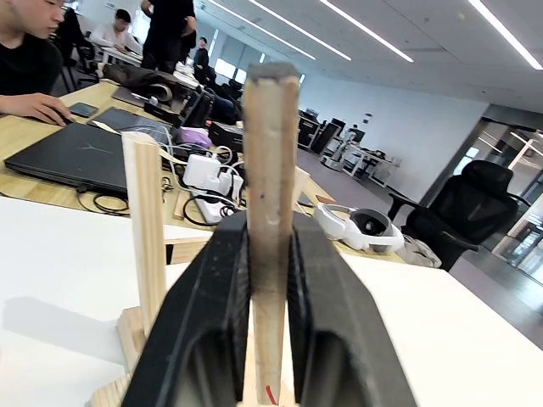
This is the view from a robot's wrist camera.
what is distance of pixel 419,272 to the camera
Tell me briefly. The camera is 81.4 cm from pixel 419,272.
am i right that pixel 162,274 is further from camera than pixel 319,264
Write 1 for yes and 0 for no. 1
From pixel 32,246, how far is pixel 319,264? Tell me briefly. Estimated: 42.9 cm.
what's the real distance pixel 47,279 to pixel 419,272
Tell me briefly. Estimated: 90.3 cm.
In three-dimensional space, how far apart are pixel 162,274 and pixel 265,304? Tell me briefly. Around 17.5 cm.
